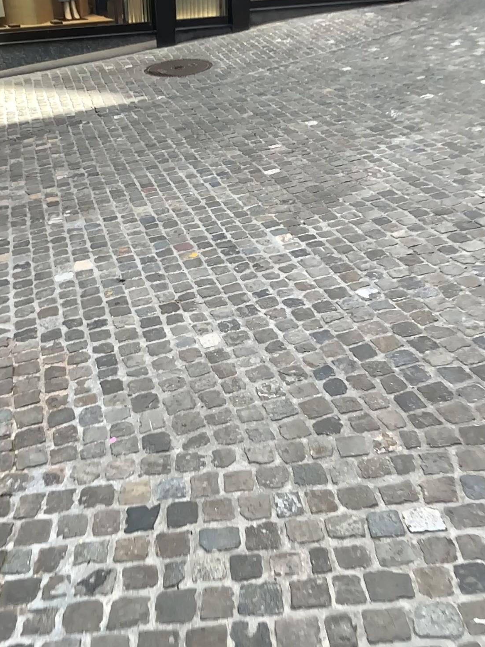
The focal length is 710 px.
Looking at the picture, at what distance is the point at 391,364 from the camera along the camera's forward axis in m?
2.54

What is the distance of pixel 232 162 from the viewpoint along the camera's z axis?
15.5ft

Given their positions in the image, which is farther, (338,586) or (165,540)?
(165,540)

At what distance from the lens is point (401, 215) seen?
3.68m

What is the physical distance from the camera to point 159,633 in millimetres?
1669

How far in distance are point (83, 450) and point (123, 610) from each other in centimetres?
66

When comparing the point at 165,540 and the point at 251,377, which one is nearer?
the point at 165,540

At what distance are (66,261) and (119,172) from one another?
55.2 inches

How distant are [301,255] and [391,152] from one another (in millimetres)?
1538

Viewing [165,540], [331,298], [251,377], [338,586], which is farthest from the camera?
[331,298]

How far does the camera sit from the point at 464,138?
4.63 meters

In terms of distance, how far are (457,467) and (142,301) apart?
1.59 meters

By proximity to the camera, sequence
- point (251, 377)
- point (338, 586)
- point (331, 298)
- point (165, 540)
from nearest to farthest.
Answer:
point (338, 586), point (165, 540), point (251, 377), point (331, 298)

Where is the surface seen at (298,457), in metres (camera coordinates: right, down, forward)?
(0.17, 0.41, 2.17)

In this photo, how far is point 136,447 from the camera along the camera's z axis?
2.28 meters

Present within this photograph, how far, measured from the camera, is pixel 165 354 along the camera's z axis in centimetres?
273

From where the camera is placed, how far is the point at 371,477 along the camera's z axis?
2.06m

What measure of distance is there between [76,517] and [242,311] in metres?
1.21

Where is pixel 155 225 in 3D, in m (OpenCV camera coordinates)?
(-0.48, -0.55, 3.92)

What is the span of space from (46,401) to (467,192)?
8.31ft

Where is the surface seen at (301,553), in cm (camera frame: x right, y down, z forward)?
(15, 59, 184)

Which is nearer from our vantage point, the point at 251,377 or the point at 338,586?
the point at 338,586

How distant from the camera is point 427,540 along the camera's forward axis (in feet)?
6.05
